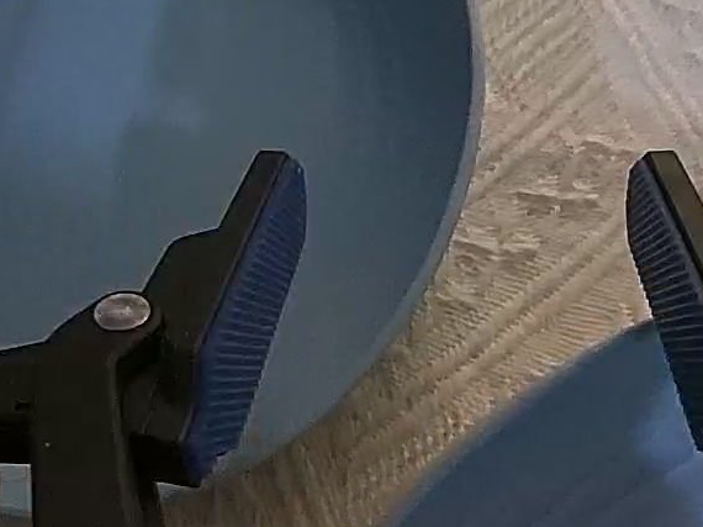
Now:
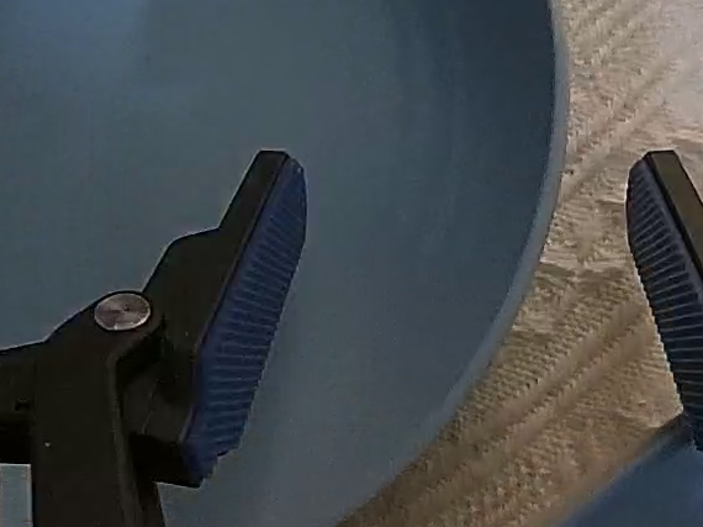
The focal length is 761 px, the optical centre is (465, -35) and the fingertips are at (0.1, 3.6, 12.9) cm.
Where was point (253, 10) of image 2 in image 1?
[235, 37]
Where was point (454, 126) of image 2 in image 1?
[393, 128]
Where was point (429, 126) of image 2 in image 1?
[374, 129]
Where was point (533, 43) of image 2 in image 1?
[456, 63]
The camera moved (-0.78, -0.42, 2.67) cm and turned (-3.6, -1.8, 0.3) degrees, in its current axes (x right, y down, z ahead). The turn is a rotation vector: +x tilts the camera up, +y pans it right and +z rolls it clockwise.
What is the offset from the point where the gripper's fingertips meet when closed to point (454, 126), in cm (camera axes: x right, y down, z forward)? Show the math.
Same point in image 1: (393, 128)
Lens distortion: small
Corrected for the turn = (393, 128) rotated by (3.6, 1.8, -0.3) degrees = (418, 79)
Disparity in y = 79 - 126 = -47 px
Pixels from centre = 79 - (-35) = 114 px
Depth = (focal length · move down - pixels from centre · move ahead) / disparity = (761 · (-0.42) - 114 · 2.67) / (-47) = (-319.62 - 304.38) / (-47) = -624 / (-47) = 13.3 cm
Right of the camera = (x - centre x) · depth / focal length = (454 - 465) · 13.3 / 761 = -0.2 cm
Down from the camera = (y - centre y) · depth / focal length = (126 - (-35)) · 13.3 / 761 = 2.8 cm
From the fingertips = (right, down, depth) - fingertips = (-0.2, 2.8, 13.3) - (0.1, 3.6, 12.9) = (-0.3, -0.8, 0.4) cm
Would the fingertips close on that exact spot? maybe
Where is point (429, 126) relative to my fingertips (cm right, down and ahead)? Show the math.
Same point in image 1: (374, 129)
Lens distortion: small
Corrected for the turn = (374, 129) rotated by (3.6, 1.8, -0.3) degrees = (400, 80)
Disparity in y = 80 - 126 = -46 px
Pixels from centre = 80 - (-35) = 115 px
Depth = (focal length · move down - pixels from centre · move ahead) / disparity = (761 · (-0.42) - 115 · 2.67) / (-46) = (-319.62 - 307.05) / (-46) = -626.67 / (-46) = 13.6 cm
Right of the camera = (x - centre x) · depth / focal length = (429 - 465) · 13.6 / 761 = -0.6 cm
Down from the camera = (y - centre y) · depth / focal length = (126 - (-35)) · 13.6 / 761 = 2.9 cm
From the fingertips = (right, down, depth) - fingertips = (-0.6, 2.9, 13.6) - (0.1, 3.6, 12.9) = (-0.7, -0.7, 0.7) cm
Would the fingertips close on that exact spot? maybe
